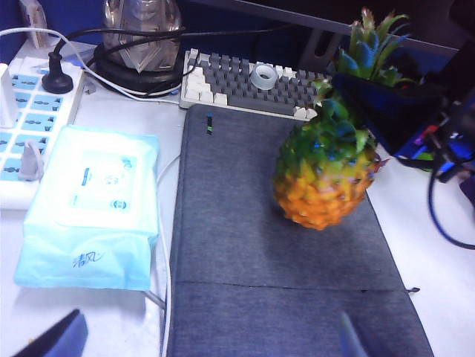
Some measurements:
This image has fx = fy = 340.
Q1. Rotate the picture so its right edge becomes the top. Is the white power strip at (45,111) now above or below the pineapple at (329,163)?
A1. below

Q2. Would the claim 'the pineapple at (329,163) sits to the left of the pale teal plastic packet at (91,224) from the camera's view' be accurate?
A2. no

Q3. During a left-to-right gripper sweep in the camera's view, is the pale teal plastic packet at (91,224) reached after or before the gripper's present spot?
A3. before

